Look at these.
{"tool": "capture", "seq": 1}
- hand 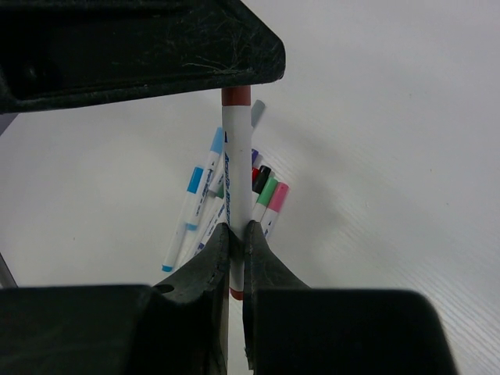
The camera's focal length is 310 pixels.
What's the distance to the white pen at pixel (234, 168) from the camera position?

The white pen at pixel (234, 168) sits about 13.3 centimetres away.

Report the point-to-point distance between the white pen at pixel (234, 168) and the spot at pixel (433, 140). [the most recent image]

It comes to 23.5 centimetres.

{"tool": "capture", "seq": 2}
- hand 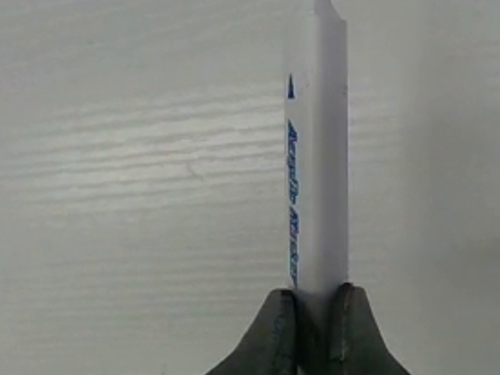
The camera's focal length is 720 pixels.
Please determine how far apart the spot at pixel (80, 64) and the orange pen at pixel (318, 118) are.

roughly 13.2 centimetres

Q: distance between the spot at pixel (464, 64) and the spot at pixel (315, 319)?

Approximately 10.6 centimetres.

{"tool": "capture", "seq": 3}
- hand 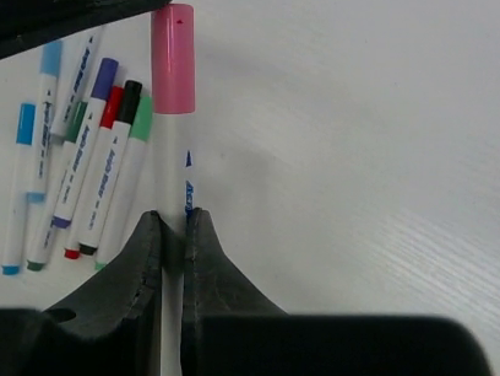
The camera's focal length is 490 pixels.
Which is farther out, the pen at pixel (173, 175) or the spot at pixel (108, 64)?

It's the spot at pixel (108, 64).

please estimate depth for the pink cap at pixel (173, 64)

I'd say 12.6 centimetres.

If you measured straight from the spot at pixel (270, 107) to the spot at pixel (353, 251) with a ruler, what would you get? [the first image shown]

Close to 17.8 centimetres.

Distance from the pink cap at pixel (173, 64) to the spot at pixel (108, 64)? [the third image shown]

That's roughly 21.5 centimetres.

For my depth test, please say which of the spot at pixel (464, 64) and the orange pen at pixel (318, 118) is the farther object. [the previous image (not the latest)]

the spot at pixel (464, 64)

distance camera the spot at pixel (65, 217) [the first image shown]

40.7 centimetres from the camera.

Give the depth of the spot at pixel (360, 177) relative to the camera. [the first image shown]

It's 29.8 centimetres away.

